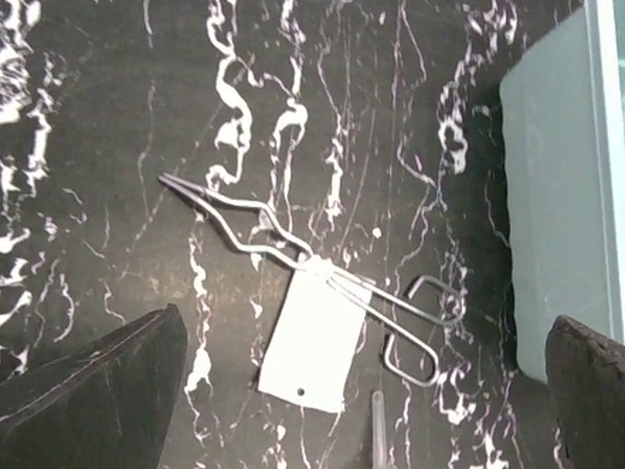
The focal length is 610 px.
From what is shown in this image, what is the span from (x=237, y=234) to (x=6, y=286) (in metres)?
0.139

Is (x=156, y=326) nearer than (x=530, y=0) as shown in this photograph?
Yes

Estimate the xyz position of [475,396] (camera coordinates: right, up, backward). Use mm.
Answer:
(124, -122, -450)

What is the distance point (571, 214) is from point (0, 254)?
13.77 inches

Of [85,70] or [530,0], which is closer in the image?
[85,70]

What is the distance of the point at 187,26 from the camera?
1.398 feet

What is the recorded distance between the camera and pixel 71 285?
38.5 cm

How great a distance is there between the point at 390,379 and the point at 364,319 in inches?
1.85

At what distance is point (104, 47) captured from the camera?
40.8cm

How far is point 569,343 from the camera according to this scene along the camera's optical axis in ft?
0.420

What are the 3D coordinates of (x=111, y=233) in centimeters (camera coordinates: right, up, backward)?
(-12.4, 0.1, -39.5)

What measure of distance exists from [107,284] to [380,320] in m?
0.184

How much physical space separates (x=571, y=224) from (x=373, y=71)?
7.30 inches

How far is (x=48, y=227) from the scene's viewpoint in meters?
0.385

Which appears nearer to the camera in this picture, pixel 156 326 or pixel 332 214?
pixel 156 326

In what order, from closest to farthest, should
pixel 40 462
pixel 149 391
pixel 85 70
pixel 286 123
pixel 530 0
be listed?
pixel 40 462, pixel 149 391, pixel 85 70, pixel 286 123, pixel 530 0

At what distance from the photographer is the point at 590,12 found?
351mm

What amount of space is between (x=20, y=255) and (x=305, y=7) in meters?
0.255

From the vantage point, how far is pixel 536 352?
42.8 cm

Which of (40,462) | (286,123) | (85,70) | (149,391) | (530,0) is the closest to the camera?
(40,462)

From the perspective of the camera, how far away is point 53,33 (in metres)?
0.401

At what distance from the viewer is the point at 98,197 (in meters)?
0.395

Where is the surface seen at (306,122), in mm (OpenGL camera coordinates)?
(-3, 79, -441)
